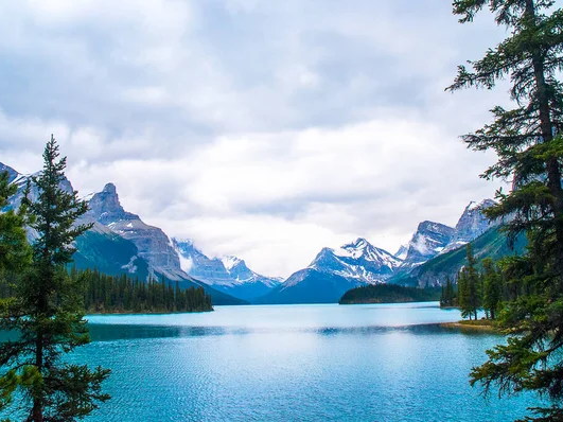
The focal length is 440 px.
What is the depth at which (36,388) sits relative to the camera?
63.8 ft

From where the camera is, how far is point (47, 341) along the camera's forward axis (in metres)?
22.4

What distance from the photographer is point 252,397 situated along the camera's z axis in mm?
46266

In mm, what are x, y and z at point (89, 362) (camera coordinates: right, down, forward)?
(-29811, 23444, 66535)

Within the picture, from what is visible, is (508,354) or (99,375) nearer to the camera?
(508,354)

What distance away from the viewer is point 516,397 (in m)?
42.7

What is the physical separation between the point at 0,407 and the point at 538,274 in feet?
61.0

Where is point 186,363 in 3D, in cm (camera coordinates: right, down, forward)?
(-1533, 2437, 6921)

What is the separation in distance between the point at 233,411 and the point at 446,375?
28.4 m

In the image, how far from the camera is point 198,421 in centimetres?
3790

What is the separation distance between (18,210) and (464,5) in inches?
743

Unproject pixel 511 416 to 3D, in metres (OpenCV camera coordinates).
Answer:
(19.33, 17.27, 37.30)

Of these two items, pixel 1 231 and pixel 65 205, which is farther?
pixel 65 205

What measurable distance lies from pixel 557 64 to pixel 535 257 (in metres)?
7.94

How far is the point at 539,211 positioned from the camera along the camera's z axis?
17.4m

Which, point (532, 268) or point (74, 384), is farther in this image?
point (74, 384)

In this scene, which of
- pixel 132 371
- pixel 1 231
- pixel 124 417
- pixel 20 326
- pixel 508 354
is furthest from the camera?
pixel 132 371

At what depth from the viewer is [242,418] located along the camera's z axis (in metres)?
38.5

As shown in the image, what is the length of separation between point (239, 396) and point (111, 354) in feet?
128

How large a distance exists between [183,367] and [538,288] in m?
57.6

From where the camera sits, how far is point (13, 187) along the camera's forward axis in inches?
464

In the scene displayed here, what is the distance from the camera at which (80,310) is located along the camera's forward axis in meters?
23.0

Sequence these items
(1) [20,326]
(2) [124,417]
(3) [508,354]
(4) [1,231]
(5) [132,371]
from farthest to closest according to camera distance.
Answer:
(5) [132,371] → (2) [124,417] → (1) [20,326] → (3) [508,354] → (4) [1,231]
